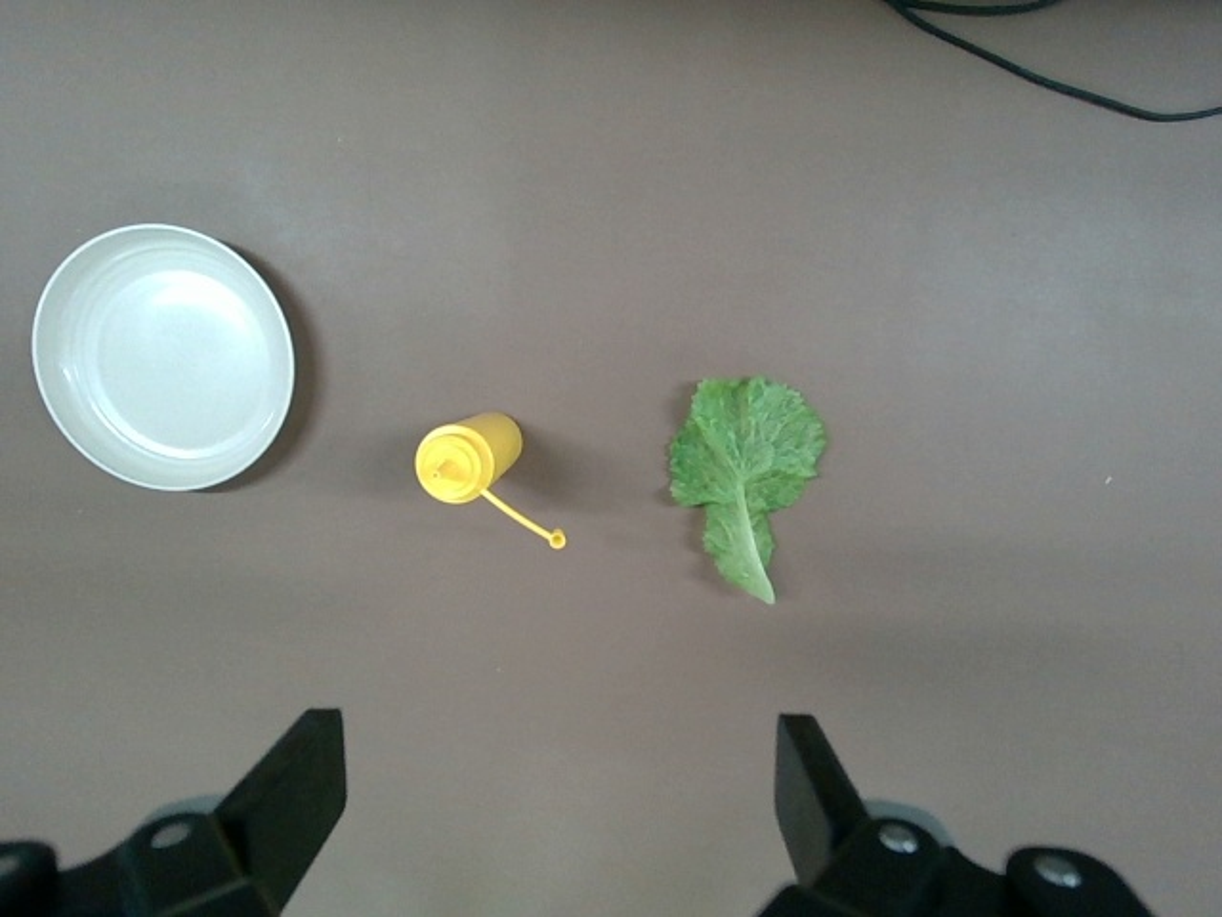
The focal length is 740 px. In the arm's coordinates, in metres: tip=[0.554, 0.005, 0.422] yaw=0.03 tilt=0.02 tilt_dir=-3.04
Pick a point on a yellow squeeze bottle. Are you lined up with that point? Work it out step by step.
Yellow squeeze bottle: at (464, 457)
Where the gripper would land: (609, 474)
Offset right in the picture ≈ -0.080 m
Offset up in the picture ≈ 0.031 m
Picture right, in the arm's axes = (cos(yaw), sin(yaw)) = (cos(0.03), sin(0.03)) = (1.000, 0.030)
Picture up, in the arm's axes = (-sin(yaw), cos(yaw)) = (-0.030, 1.000)
Move = offset right × picture right + offset up × picture up = -0.080 × (1.000, 0.030) + 0.031 × (-0.030, 1.000) = (-0.081, 0.029) m
Goal = tip + move = (0.554, 0.005) + (-0.081, 0.029) = (0.473, 0.034) m
Length of the move = √((-0.081)² + 0.029²) = 0.086 m
Lined up (within 0.02 m)? 0.086 ≥ 0.02, so no
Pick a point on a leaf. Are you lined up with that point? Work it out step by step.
Leaf: at (749, 444)
Where the gripper would land: (609, 474)
Offset right in the picture ≈ 0.107 m
Offset up in the picture ≈ 0.025 m
Picture right, in the arm's axes = (cos(yaw), sin(yaw)) = (cos(0.03), sin(0.03)) = (1.000, 0.030)
Picture up, in the arm's axes = (-sin(yaw), cos(yaw)) = (-0.030, 1.000)
Move = offset right × picture right + offset up × picture up = 0.107 × (1.000, 0.030) + 0.025 × (-0.030, 1.000) = (0.106, 0.028) m
Goal = tip + move = (0.554, 0.005) + (0.106, 0.028) = (0.660, 0.033) m
Length of the move = √(0.106² + 0.028²) = 0.110 m
Lined up (within 0.02 m)? 0.110 ≥ 0.02, so no
